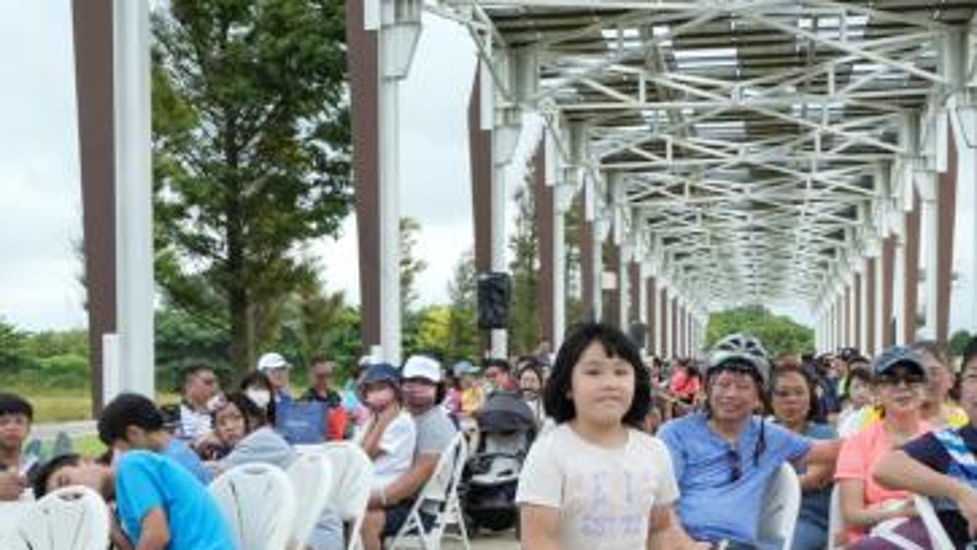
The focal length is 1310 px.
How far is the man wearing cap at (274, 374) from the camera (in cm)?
1000.0
